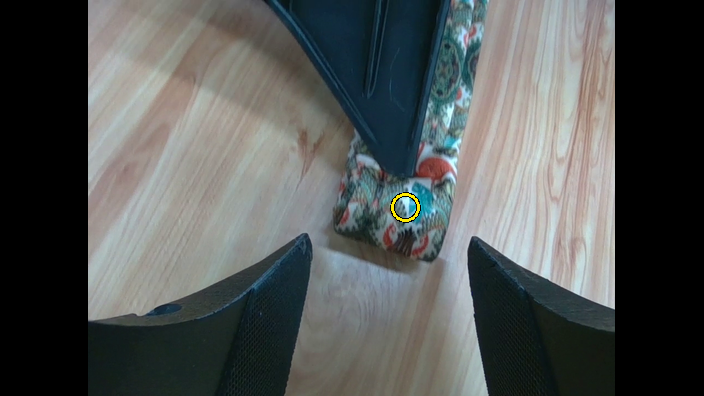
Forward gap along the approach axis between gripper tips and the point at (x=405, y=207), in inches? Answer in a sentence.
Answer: Measured along the approach axis, the fingertips are short of the point at (x=405, y=207) by 0.5 inches.
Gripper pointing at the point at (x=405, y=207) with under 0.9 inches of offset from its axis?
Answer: Yep
